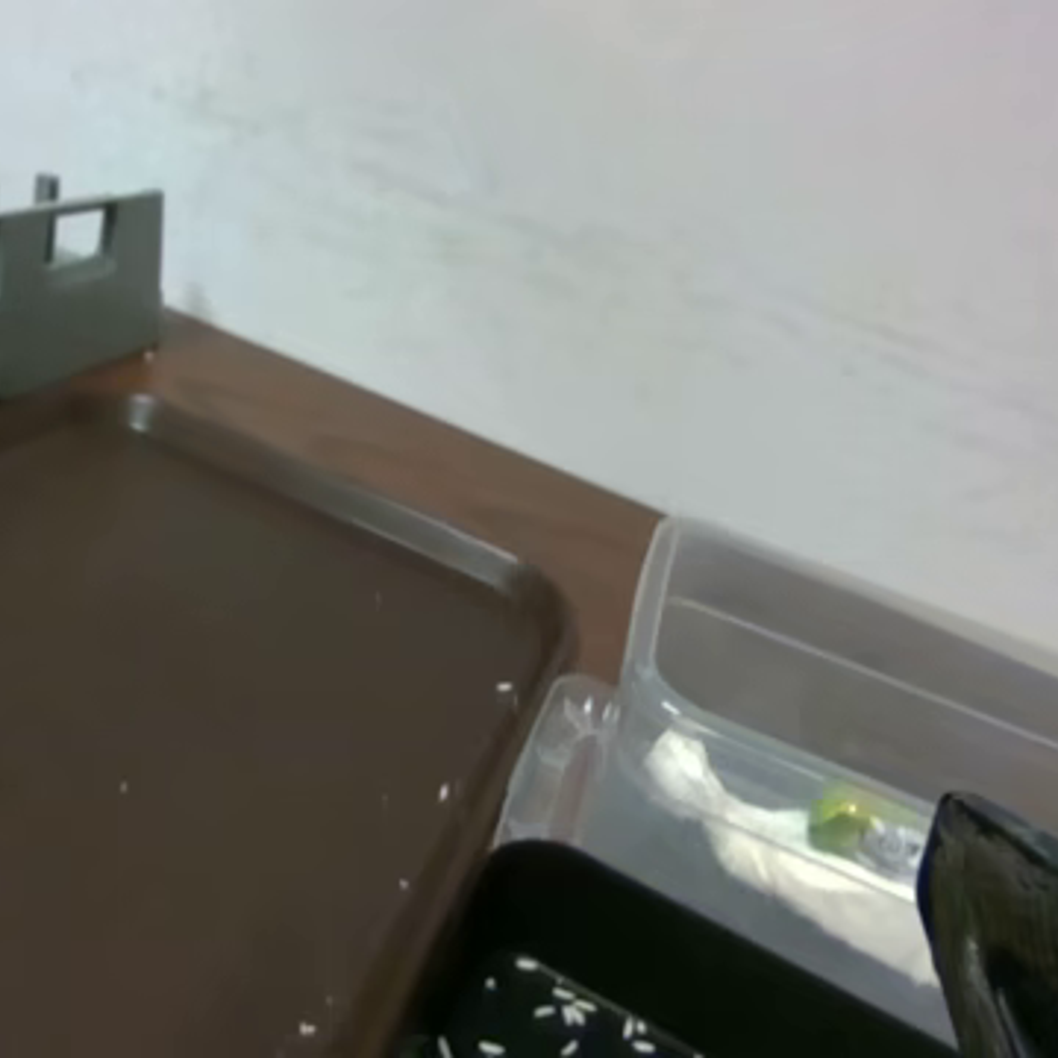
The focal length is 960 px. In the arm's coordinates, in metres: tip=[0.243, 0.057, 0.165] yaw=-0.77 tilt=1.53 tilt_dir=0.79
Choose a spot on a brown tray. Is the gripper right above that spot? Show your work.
Brown tray: at (136, 633)
Spot straight below the gripper: below the image
Gap right in the image ≈ -0.087 m
Gap up in the image ≈ 0.247 m
Image right, in the arm's axes = (cos(yaw), sin(yaw)) = (cos(-0.77), sin(-0.77)) = (0.718, -0.696)
Image up, in the arm's axes = (-sin(yaw), cos(yaw)) = (0.696, 0.718)
Move = gap right × image right + gap up × image up = -0.087 × (0.718, -0.696) + 0.247 × (0.696, 0.718) = (0.109, 0.238) m
Target = tip + move = (0.243, 0.057) + (0.109, 0.238) = (0.352, 0.295) m
Length of the move = √(0.109² + 0.238²) = 0.262 m
Lined up (within 0.02 m)? 0.262 ≥ 0.02, so no
